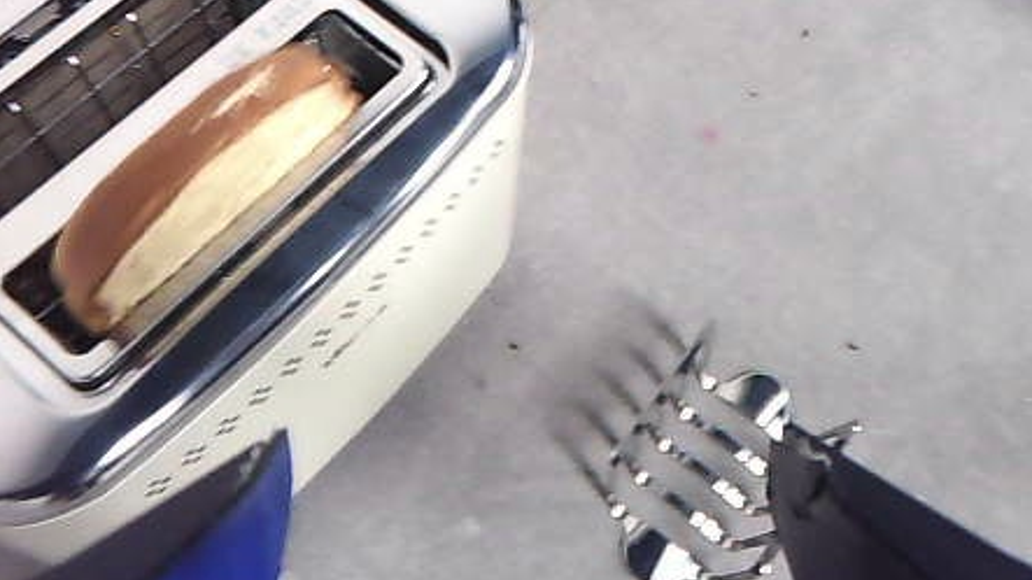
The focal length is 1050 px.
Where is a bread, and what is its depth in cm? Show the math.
Pixel: (262, 119)
Endpoints: (61, 295), (327, 59)
Apparent size = √((327 − 61)² + (295 − 59)²) = 356 px
Real size ≈ 9.9 cm
Distance = focal length × real size / apparent size = 1050 × 9.9 / 356 = 29.2 cm
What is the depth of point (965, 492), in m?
0.492
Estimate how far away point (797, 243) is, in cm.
54.1
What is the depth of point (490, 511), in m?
0.478
